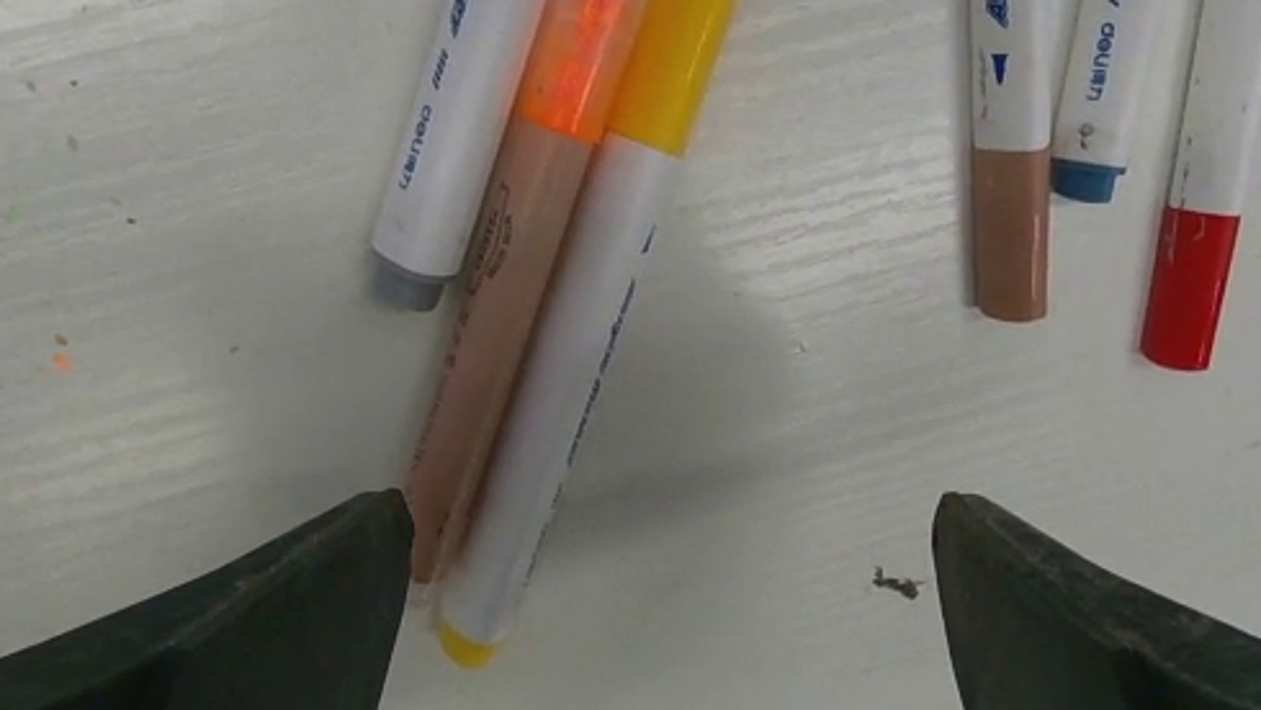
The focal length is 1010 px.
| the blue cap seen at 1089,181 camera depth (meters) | 0.172 |
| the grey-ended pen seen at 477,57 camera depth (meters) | 0.140 |
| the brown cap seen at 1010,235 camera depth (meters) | 0.173 |
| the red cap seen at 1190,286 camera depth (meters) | 0.186 |
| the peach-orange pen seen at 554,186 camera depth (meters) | 0.149 |
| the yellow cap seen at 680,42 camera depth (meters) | 0.146 |
